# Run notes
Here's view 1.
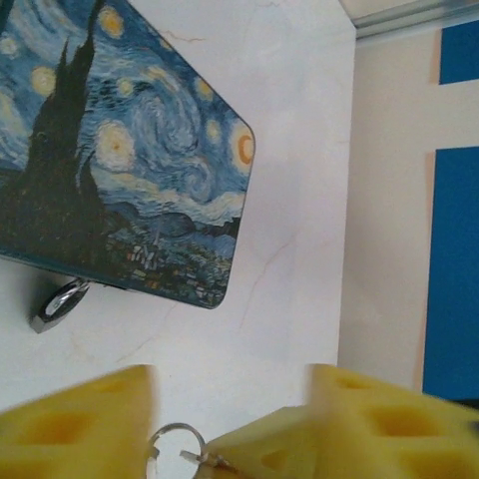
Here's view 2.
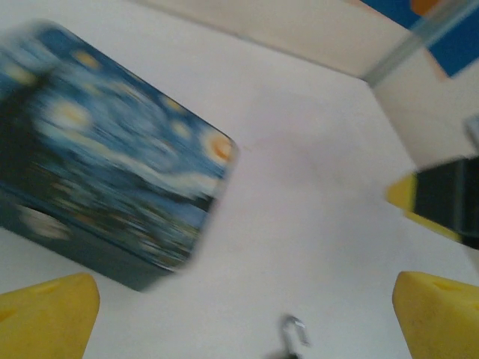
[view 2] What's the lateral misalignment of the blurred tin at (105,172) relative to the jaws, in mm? 86 millimetres left
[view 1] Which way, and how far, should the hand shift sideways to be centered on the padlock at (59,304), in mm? 87 millimetres left
